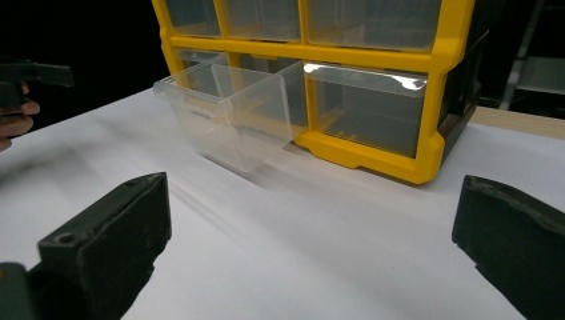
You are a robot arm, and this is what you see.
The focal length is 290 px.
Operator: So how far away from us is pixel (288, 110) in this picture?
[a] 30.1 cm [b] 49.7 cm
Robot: a
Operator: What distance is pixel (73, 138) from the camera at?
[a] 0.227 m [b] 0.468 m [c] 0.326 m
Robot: b
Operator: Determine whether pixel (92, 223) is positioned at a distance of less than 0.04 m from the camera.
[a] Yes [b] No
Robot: b
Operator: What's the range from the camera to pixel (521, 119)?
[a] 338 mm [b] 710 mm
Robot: a
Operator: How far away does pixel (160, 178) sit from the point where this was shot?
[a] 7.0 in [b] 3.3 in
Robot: b
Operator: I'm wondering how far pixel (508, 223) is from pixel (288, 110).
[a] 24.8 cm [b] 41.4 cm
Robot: a
